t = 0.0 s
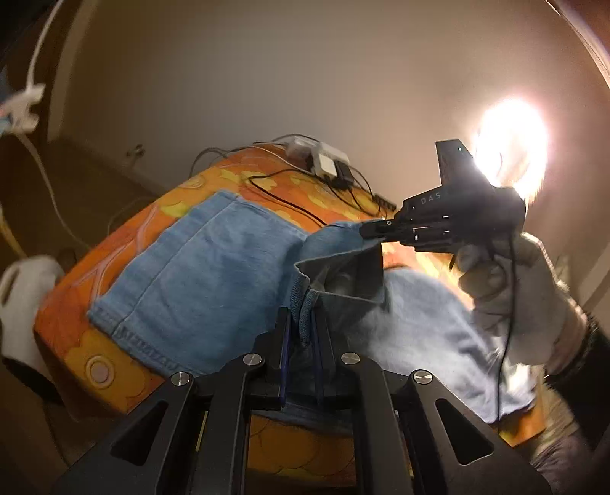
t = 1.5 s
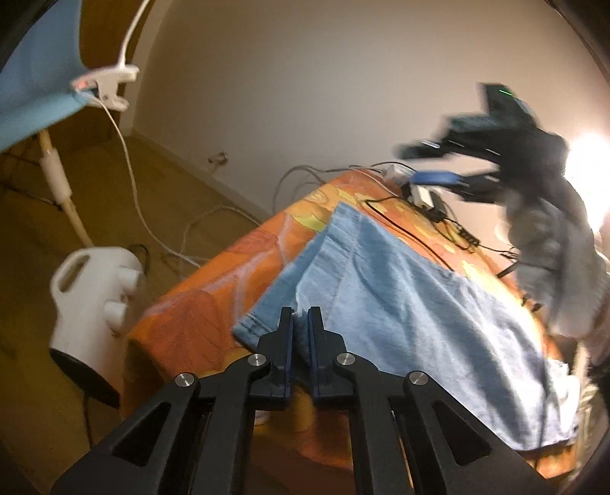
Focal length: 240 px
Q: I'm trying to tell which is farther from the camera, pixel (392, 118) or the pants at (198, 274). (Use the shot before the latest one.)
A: Pixel (392, 118) is the more distant one.
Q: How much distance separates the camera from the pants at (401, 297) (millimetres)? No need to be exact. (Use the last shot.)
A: Its depth is about 184 millimetres.
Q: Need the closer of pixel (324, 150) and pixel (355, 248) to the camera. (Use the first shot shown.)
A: It's pixel (355, 248).
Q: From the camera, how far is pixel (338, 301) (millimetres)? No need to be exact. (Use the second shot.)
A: About 162 millimetres from the camera.
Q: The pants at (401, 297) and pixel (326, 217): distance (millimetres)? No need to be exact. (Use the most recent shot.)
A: Around 120 millimetres.
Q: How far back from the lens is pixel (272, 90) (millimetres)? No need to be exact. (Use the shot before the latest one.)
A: Roughly 475 millimetres from the viewpoint.
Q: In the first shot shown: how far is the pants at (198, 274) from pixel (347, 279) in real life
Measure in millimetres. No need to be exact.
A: It comes to 119 millimetres.
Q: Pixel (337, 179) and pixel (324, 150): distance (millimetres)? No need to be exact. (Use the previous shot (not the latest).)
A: They're about 78 millimetres apart.
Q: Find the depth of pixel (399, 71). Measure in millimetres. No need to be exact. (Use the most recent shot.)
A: Roughly 402 millimetres.
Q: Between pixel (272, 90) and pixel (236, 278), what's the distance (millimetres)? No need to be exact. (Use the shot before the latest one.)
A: That's roughly 501 millimetres.
